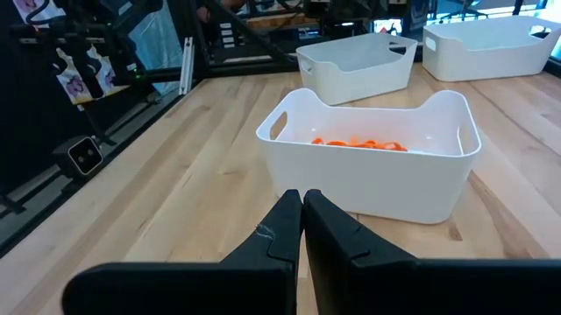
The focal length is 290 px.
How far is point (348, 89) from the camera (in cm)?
49.6
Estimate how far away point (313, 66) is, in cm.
49.0
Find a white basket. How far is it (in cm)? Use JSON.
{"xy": [390, 184], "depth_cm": 24.7}
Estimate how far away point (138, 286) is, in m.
0.03
